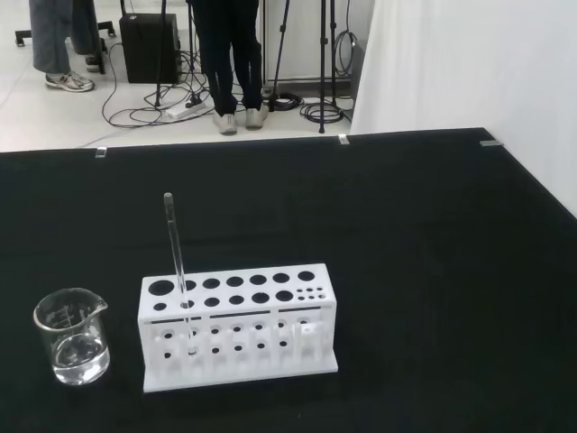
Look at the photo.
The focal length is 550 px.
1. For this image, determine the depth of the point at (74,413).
Approximately 0.618 metres
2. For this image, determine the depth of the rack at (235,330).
Approximately 0.661 metres
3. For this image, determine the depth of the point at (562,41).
Approximately 1.002 metres
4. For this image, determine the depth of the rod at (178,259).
Approximately 0.590 metres
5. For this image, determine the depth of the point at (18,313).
Approximately 0.742 metres
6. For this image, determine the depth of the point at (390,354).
Approximately 0.701 metres
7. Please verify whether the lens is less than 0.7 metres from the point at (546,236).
No
